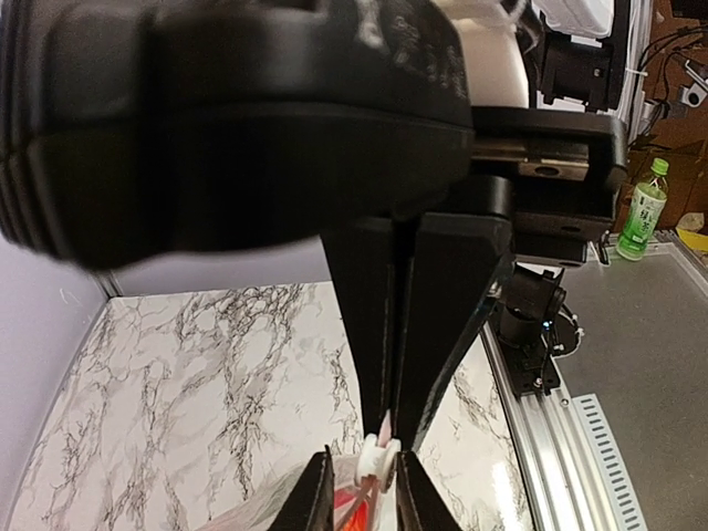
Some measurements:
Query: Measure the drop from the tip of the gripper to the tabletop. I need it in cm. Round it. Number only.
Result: 32
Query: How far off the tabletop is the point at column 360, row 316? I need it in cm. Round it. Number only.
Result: 35
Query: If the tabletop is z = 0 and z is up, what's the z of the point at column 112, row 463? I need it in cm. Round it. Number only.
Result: 0
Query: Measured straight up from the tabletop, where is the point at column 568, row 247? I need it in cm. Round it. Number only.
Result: 35
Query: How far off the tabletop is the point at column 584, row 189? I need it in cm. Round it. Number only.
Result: 38
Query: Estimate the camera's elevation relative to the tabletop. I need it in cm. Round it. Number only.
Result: 42
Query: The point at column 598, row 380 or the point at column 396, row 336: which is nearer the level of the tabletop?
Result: point at column 598, row 380
